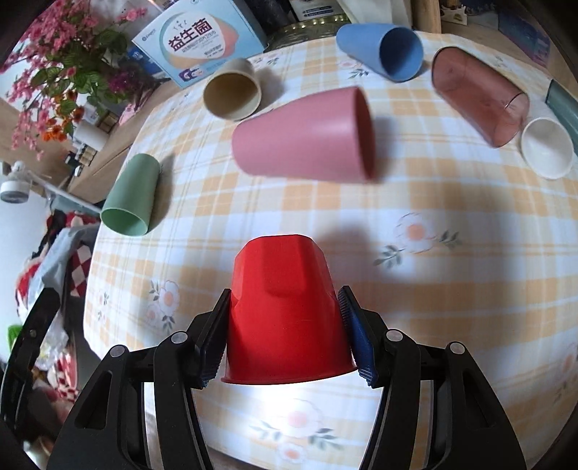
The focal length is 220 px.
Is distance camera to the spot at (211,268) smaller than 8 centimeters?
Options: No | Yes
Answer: No
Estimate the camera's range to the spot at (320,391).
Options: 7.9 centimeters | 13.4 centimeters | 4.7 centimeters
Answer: 13.4 centimeters
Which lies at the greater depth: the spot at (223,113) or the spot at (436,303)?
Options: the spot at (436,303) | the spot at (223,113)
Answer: the spot at (223,113)
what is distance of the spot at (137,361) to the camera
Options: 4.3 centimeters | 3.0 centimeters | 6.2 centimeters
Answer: 6.2 centimeters
